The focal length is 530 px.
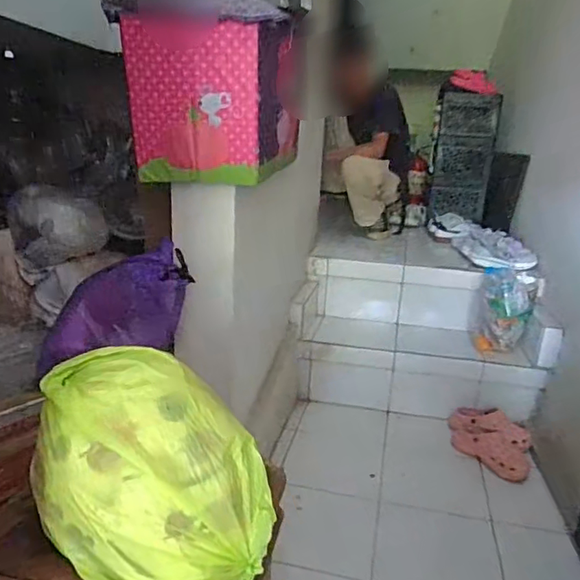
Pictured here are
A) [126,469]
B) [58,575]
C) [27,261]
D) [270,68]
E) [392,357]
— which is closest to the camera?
[126,469]

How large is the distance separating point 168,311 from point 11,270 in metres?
0.542

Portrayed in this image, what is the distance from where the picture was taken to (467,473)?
1323mm

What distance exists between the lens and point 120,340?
0.984 m

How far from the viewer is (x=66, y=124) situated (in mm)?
1541

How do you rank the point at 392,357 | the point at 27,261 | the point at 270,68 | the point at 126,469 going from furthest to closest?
the point at 392,357
the point at 27,261
the point at 270,68
the point at 126,469

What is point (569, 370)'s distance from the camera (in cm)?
130.1

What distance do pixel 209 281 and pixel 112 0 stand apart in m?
0.536

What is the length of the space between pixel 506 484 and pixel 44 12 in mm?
1679

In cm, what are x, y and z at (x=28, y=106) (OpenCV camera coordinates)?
(-73.2, -50.8, 150.3)

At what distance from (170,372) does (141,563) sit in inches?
7.91

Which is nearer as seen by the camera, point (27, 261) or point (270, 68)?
point (270, 68)

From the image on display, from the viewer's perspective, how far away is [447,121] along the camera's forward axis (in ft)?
6.422

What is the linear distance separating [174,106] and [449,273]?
3.131 ft

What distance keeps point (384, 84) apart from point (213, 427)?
1510 millimetres

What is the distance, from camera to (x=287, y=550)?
119.8 cm

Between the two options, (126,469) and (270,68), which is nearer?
(126,469)

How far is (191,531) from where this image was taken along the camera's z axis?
0.539 m

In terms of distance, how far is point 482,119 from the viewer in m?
1.898

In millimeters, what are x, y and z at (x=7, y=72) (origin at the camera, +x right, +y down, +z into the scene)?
(-769, -587, 1464)

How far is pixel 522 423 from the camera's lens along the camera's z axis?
138.8 centimetres

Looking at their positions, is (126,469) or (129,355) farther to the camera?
(129,355)

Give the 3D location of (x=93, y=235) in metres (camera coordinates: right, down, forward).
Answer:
(-0.490, -0.133, 1.321)
